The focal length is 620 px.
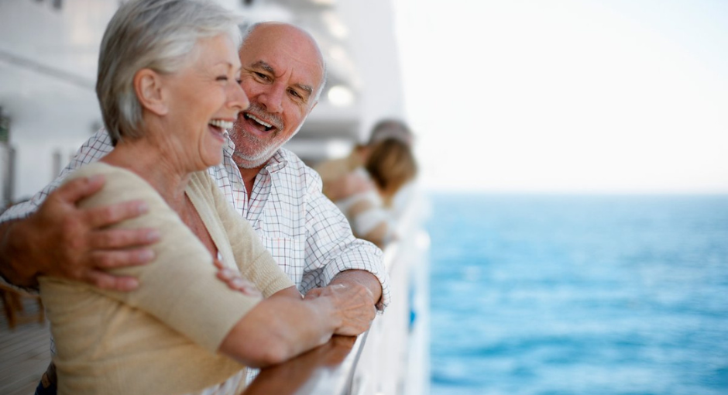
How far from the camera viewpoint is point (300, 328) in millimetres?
1167

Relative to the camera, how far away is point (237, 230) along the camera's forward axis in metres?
1.48

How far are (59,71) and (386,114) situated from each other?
1190 centimetres

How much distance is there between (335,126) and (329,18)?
3.32m

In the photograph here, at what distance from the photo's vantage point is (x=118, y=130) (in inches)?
46.8

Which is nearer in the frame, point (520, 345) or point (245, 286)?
point (245, 286)

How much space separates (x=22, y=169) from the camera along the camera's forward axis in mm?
4418

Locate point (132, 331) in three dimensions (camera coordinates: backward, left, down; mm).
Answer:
(-1077, 400, 232)

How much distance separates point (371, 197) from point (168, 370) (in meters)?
3.26

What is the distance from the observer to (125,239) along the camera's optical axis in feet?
3.36

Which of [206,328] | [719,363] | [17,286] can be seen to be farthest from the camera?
[719,363]

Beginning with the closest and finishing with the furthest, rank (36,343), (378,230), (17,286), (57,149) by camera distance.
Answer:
(17,286) < (36,343) < (378,230) < (57,149)

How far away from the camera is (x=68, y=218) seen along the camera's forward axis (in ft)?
3.47

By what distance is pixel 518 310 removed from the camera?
1319 inches

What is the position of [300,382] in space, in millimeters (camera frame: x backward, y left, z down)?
(-1024, 104, 304)

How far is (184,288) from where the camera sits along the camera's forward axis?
1.01 meters

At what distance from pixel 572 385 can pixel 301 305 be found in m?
22.1

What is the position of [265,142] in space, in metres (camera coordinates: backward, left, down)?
(-2.02, 0.32, -0.18)

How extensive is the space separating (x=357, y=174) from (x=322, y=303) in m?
3.09

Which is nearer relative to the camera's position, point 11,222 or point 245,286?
point 245,286

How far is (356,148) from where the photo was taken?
5.31 meters

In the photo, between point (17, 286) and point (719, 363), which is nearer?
point (17, 286)

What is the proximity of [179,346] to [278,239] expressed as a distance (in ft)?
2.82
